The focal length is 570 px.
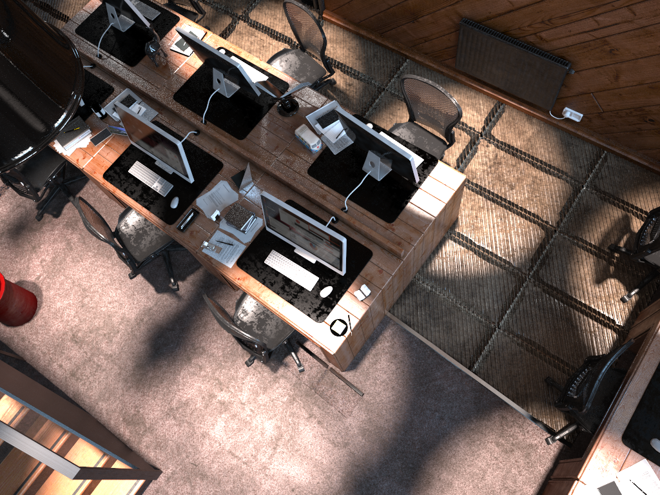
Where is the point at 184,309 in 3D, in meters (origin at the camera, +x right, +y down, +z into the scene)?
(-1.30, 0.56, 5.12)

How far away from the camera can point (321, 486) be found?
4.43 m

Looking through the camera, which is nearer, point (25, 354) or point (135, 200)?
point (135, 200)

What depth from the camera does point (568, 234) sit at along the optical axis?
16.3ft

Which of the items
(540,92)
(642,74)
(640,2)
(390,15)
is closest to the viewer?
(640,2)

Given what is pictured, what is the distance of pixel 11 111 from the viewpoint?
45.6 inches

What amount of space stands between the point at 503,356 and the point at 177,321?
2.81m

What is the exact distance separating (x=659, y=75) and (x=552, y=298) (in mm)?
1885

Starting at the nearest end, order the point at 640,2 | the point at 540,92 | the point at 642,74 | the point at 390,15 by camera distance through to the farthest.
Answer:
the point at 640,2
the point at 642,74
the point at 540,92
the point at 390,15

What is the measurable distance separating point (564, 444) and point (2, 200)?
5.67 metres

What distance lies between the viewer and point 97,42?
546cm

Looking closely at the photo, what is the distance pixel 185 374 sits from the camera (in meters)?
4.90

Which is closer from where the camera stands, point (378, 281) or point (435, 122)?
point (378, 281)

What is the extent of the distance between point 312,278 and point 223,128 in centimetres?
161

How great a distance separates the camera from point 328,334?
4.13 meters

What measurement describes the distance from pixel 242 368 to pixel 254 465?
2.58 feet

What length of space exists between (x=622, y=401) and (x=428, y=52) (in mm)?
3668

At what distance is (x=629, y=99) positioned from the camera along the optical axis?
4658 millimetres

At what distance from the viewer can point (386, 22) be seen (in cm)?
571

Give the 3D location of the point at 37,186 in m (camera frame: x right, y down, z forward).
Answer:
(-2.69, -0.56, 5.26)

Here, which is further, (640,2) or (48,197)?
(48,197)

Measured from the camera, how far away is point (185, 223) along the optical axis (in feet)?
15.1

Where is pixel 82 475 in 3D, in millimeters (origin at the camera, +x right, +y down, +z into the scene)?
(-1517, 1399, 3499)
